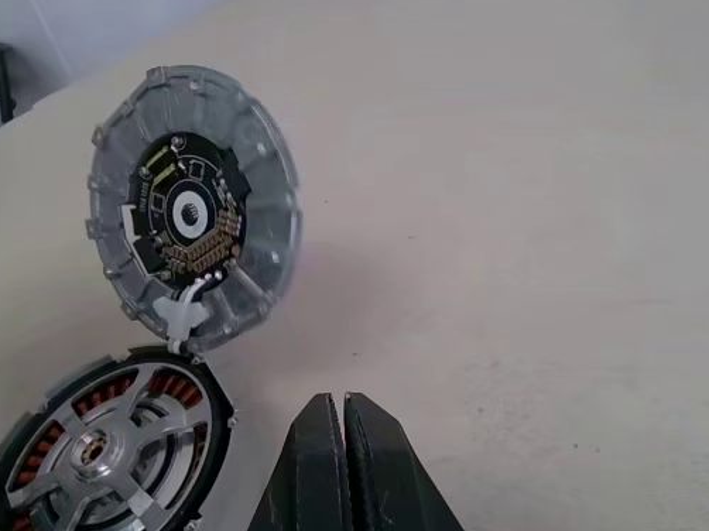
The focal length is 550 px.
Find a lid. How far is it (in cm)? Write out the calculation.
Location: (194, 225)
Endpoints: (143, 83), (245, 330)
Size in the image = √((245 − 143)² + (330 − 83)²) = 267 px
Actual size ≈ 8.1 cm
Depth = focal length × actual size / size in the image = 550 × 8.1 / 267 = 16.7 cm
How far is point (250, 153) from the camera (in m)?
0.155
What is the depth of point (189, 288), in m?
0.177
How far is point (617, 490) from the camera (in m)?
0.145
